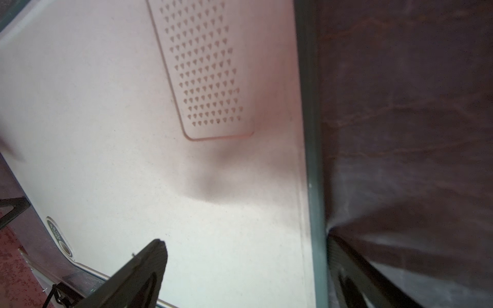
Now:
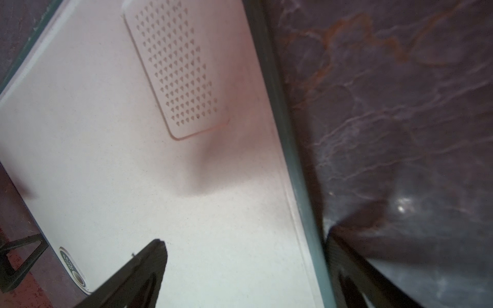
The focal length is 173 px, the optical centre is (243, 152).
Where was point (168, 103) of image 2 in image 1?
moved
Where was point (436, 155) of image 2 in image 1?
out of view
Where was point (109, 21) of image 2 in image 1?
out of view
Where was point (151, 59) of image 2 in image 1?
moved
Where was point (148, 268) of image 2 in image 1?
on the gripper
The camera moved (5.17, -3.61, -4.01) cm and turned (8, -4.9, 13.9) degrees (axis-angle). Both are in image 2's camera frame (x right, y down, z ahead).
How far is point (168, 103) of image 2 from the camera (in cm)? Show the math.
In image 1: it moved, so can't triangulate
Estimated depth ≈ 9.8 cm
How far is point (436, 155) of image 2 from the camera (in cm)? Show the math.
In image 1: out of view, so can't triangulate
Estimated depth ≈ 6.6 cm
